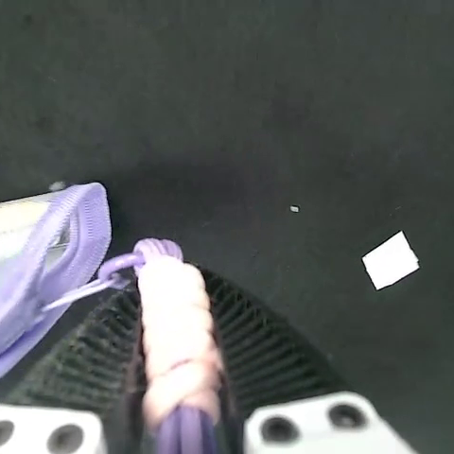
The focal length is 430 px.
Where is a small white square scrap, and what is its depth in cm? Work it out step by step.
Location: (391, 260)
Edges: (367, 272), (413, 248)
Size in the image = √((413 − 367)² + (272 − 248)²) = 52 px
Physical size ≈ 2.6 cm
Distance from the camera = focal length × physical size / size in the image = 430 × 2.6 / 52 = 21.5 cm
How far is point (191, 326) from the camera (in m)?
0.11
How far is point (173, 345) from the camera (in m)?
0.10
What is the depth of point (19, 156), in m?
0.20
